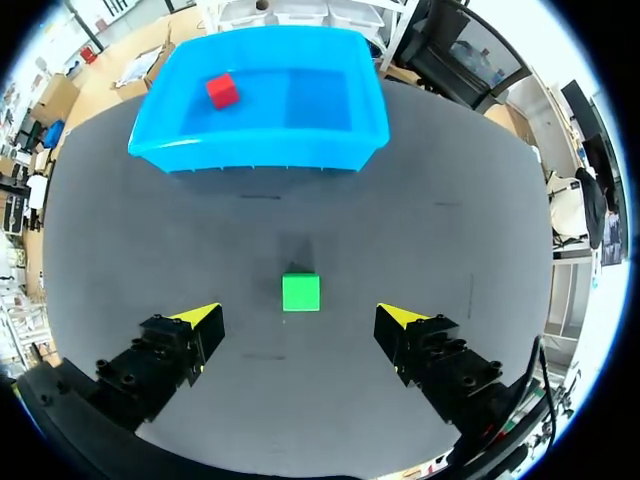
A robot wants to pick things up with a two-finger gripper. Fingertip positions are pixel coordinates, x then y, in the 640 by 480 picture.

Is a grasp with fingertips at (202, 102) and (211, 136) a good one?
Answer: No

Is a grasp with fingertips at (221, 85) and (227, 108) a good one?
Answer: Yes

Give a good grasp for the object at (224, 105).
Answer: [[204, 105], [245, 87]]

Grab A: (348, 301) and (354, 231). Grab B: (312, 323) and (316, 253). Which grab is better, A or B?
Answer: B

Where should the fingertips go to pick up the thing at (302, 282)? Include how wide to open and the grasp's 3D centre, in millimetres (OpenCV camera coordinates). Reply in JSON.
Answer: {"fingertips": [[272, 289], [328, 288]], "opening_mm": 50, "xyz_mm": [-7, 49, 183]}

